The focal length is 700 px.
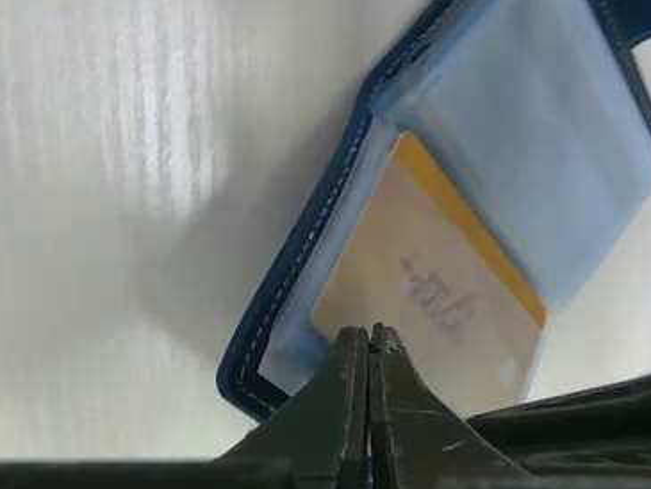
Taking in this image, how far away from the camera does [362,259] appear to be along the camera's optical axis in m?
0.16

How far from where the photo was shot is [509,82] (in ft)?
0.60

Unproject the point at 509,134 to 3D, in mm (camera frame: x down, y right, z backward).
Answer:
(-30, 50, -185)

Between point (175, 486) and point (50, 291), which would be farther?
point (50, 291)

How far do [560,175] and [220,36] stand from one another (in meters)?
0.11

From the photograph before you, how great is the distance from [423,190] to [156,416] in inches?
3.30

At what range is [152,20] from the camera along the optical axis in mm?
142

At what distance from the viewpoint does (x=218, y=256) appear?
16.4cm

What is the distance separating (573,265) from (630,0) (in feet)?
0.27

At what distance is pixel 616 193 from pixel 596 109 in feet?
0.10

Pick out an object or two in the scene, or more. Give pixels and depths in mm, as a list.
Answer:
- card holder (500,182): 187 mm

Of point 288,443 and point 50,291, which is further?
point 50,291

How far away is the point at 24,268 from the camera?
0.467 feet

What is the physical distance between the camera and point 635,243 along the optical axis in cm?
24.8

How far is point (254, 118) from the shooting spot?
0.522 feet

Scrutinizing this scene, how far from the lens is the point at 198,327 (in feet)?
0.55

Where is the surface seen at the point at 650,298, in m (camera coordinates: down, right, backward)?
(0.021, 0.126, -0.263)
